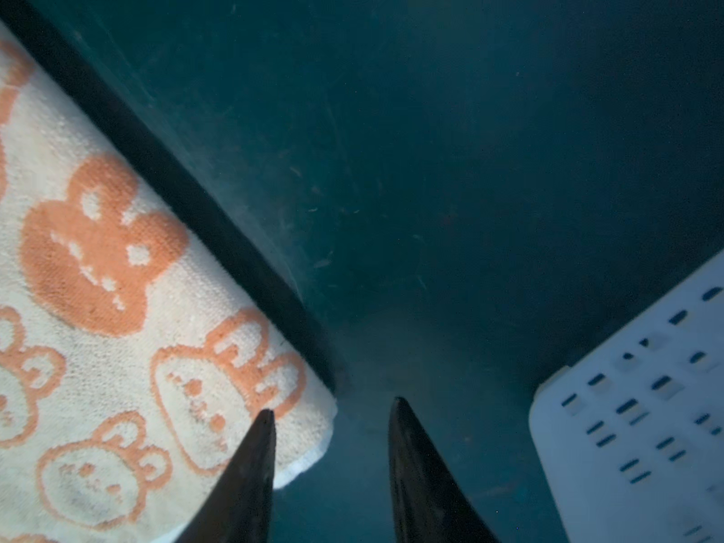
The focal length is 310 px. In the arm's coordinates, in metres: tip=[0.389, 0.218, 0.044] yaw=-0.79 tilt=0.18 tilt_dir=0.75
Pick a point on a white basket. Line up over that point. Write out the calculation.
White basket: pixel (642, 421)
Going straight down, the gripper lands at: (316, 375)
Offset right in the image: about 0.093 m
Offset up in the image: about 0.008 m (as if seen from straight overhead; perspective puts the point's pixel below the landing spot)
Image right, in the arm's axes = (cos(yaw), sin(yaw)) = (cos(-0.79), sin(-0.79)) = (0.704, -0.710)
Image up, in the arm's axes = (-sin(yaw), cos(yaw)) = (0.710, 0.704)
Move = offset right * image right + offset up * image up = 0.093 * (0.704, -0.710) + 0.008 * (0.710, 0.704) = (0.071, -0.060) m
Goal = tip + move = (0.389, 0.218) + (0.071, -0.060) = (0.460, 0.158) m
Length of the move = sqrt(0.071^2 + (-0.060)^2) = 0.093 m
Lined up to begin with (within 0.02 m)? 0.093 >= 0.02, so no
